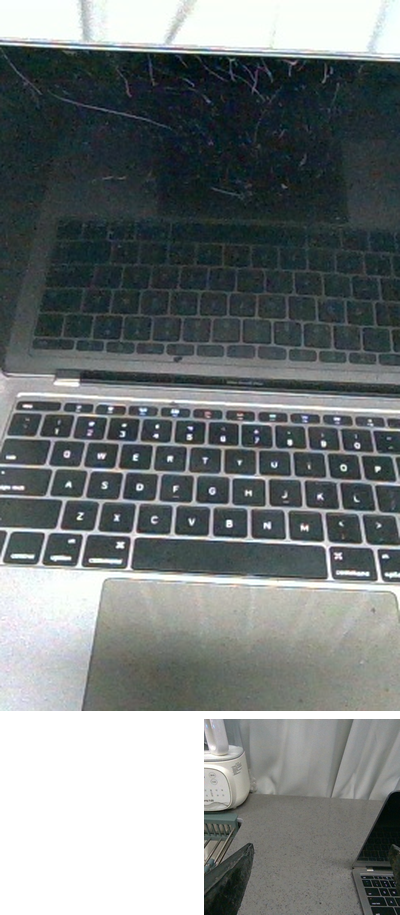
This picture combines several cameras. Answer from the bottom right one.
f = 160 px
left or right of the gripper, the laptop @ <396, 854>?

Right.

